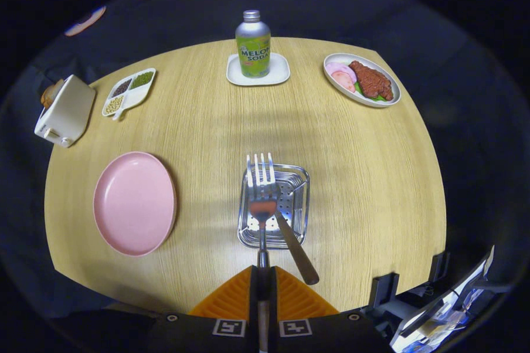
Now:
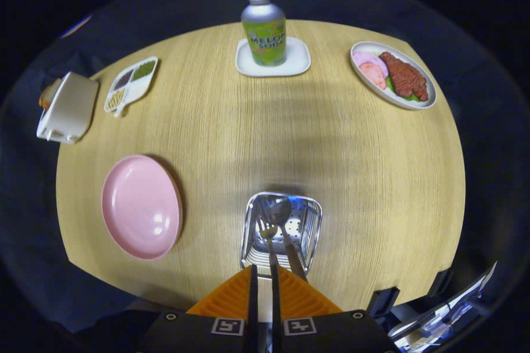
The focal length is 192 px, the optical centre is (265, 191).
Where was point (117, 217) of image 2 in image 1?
[108, 214]
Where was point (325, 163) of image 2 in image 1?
[307, 160]
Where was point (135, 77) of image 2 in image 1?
[133, 86]
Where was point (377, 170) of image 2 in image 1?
[354, 161]
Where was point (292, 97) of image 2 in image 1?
[275, 102]
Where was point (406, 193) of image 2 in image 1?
[383, 179]
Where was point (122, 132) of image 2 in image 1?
[119, 135]
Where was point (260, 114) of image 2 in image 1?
[248, 117]
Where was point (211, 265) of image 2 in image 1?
[204, 262]
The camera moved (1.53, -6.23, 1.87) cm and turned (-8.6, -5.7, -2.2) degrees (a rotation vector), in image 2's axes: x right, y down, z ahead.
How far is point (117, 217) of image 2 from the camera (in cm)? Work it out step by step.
In image 1: (108, 214)
Lens distortion: too large to triangulate
Estimated depth ~ 30.2 cm
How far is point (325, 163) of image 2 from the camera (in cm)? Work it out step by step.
In image 1: (307, 160)
Lens distortion: too large to triangulate
Estimated depth ~ 27.1 cm
